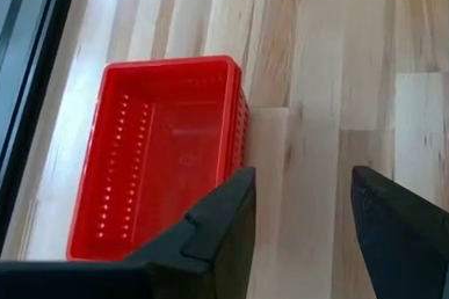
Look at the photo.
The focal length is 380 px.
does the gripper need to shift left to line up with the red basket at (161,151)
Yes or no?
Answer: Yes
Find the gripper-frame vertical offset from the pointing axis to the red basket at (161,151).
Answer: 8.5 centimeters down
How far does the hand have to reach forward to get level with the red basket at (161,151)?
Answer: 20.8 centimeters
